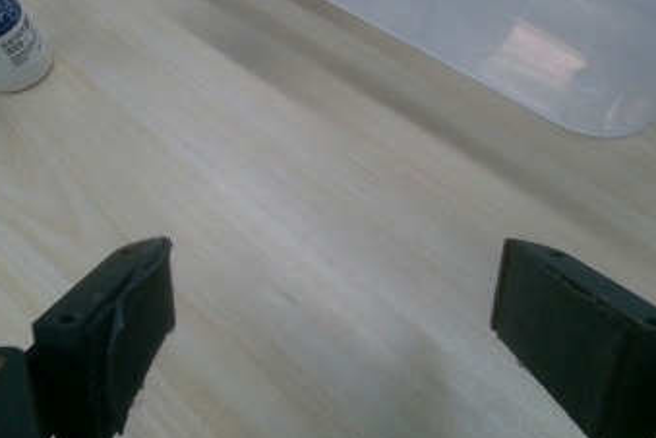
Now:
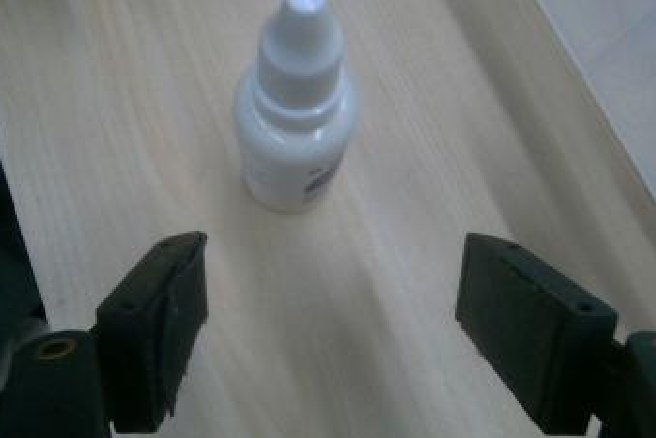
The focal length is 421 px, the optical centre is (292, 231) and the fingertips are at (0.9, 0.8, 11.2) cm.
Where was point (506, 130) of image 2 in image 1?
out of view
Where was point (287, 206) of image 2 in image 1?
[10, 79]
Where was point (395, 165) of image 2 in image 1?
[103, 38]
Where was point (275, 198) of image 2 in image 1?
out of view
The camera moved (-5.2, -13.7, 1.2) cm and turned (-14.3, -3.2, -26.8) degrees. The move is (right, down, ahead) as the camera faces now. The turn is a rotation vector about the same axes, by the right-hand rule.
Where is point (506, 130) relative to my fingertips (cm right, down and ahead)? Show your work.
In image 1: out of view, so can't triangulate
Estimated depth: about 15.8 cm
Right of the camera = (x - centre x) * depth / focal length = (506 - 292) * 15.8 / 421 = 8.0 cm
Down from the camera = (y - centre y) * depth / focal length = (130 - 231) * 15.8 / 421 = -3.8 cm
Offset = (right, down, depth) - fingertips = (8.0, -3.8, 15.8) - (0.9, 0.8, 11.2) = (7.1, -4.6, 4.6) cm
Would closing now pinch that exact spot? no
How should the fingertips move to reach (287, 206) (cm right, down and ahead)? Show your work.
In image 1: (10, 79)
Lens distortion: small
With the camera's turn undone = (10, 79) rotated by (14.3, 3.2, 26.8) degrees = (134, -173)
Disparity in y = -173 - 206 = -379 px
Pixels from centre = -173 - 231 = -404 px
Depth = (focal length * move down - pixels from centre * move ahead) / disparity = (421 * (-13.7) - (-404) * 1.2) / (-379) = (-5767.7 - (-484.8)) / (-379) = -5282.9 / (-379) = 13.9 cm
Right of the camera = (x - centre x) * depth / focal length = (287 - 292) * 13.9 / 421 = -0.2 cm
Down from the camera = (y - centre y) * depth / focal length = (206 - 231) * 13.9 / 421 = -0.8 cm
Offset = (right, down, depth) - fingertips = (-0.2, -0.8, 13.9) - (0.9, 0.8, 11.2) = (-1.1, -1.6, 2.7) cm
Would closing now pinch that exact spot? no
